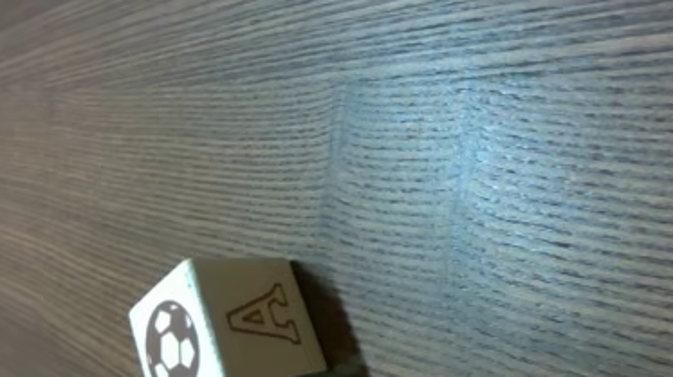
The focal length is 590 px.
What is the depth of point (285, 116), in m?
0.152
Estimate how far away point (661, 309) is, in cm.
9.5
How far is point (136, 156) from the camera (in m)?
0.198
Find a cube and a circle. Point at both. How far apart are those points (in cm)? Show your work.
Cube: pixel (222, 331), depth ~ 12.2 cm
Circle: pixel (170, 332), depth ~ 12.9 cm
Difference in the image plane ~ 1.3 cm
Depth difference = 12.9 - 12.2 = 0.7 cm
Distance = sqrt(difference in the image plane**2 + depth difference**2) = sqrt(1.3**2 + 0.7**2) = 1.5 cm
